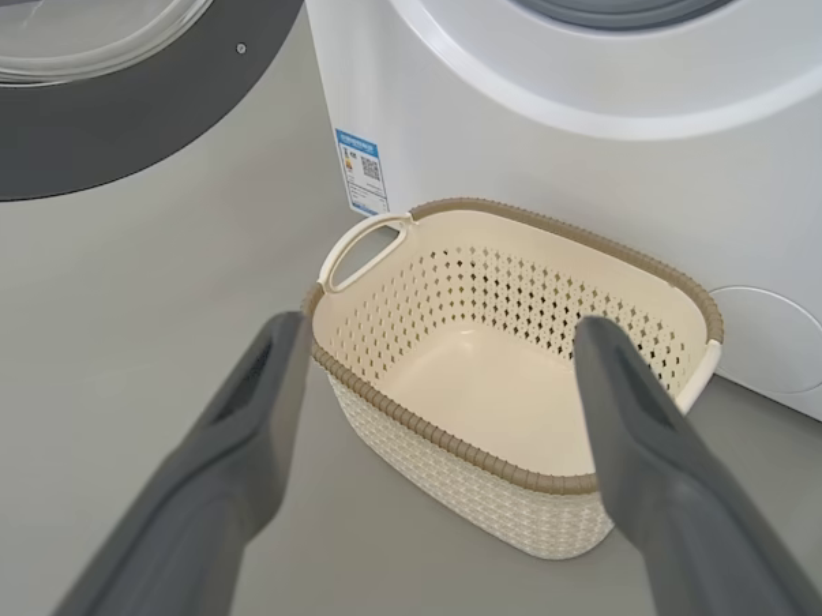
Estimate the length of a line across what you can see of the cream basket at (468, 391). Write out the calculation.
Physical size ≈ 23.7 cm
Opposite edges: (410, 480), (577, 229)
Size in the image = √((577 − 410)² + (480 − 229)²) = 301 px
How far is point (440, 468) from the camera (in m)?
0.439
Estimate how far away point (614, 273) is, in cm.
54.2
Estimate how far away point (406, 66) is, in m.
0.602
